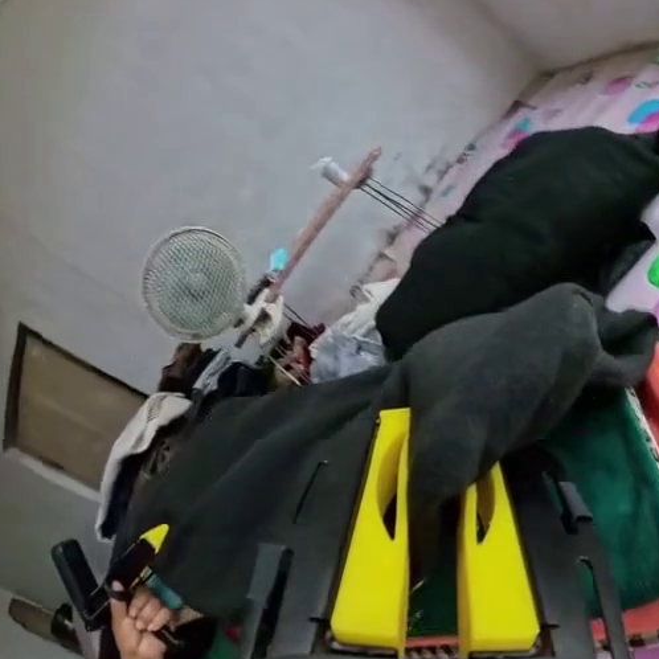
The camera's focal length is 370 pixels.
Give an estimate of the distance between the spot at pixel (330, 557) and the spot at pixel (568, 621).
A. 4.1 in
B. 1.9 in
B.
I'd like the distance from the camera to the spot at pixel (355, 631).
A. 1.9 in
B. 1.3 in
A.
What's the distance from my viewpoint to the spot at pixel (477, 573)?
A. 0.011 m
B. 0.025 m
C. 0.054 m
C.
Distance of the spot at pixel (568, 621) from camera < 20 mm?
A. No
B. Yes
A.
